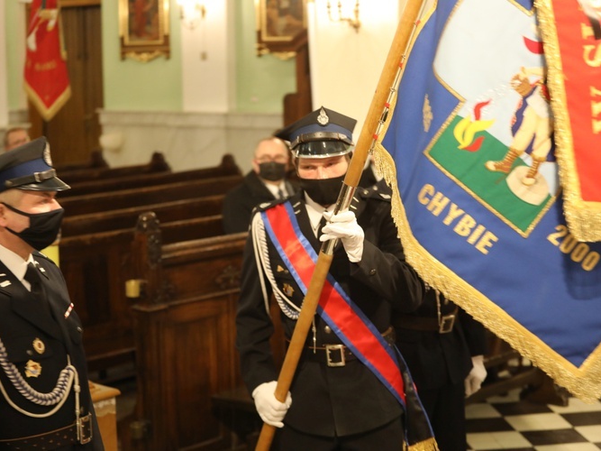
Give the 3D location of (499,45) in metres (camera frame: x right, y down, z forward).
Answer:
(0.52, -0.47, 2.53)

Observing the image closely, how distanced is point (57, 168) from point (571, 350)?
7.10 metres

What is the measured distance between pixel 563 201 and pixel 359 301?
73 cm

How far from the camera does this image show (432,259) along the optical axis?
259cm

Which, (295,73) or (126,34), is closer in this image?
(295,73)

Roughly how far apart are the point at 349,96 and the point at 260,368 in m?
3.80

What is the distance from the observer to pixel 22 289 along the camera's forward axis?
2.45 meters

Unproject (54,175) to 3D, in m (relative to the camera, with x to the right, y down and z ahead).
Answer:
(-0.66, -0.13, 2.58)

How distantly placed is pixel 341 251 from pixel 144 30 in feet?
31.4

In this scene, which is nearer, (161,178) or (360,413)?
(360,413)

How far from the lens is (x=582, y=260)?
245 centimetres

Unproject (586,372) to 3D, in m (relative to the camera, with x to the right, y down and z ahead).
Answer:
(0.74, 0.38, 2.47)

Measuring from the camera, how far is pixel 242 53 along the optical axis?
10.8 metres

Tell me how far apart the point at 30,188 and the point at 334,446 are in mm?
1140

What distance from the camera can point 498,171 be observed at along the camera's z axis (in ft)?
8.28

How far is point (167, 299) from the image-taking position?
459cm

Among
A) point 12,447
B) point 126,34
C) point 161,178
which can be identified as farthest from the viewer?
point 126,34

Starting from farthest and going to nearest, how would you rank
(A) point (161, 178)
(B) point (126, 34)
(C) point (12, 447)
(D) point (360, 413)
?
(B) point (126, 34) > (A) point (161, 178) > (D) point (360, 413) > (C) point (12, 447)

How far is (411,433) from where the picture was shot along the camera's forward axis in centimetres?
293

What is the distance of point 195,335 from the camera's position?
4.70 m

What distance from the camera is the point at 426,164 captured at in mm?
2603

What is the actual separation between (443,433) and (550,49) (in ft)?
5.84

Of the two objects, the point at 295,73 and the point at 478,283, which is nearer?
the point at 478,283
